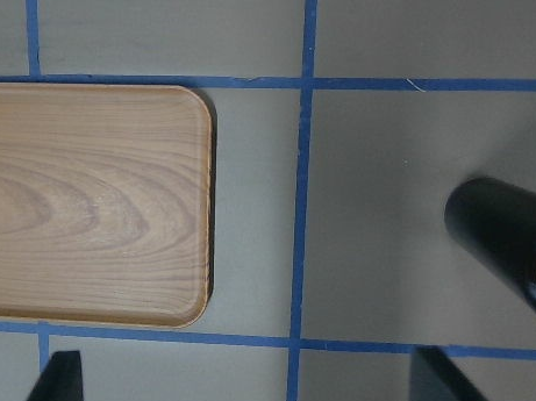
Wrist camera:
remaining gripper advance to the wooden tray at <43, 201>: 340 millimeters
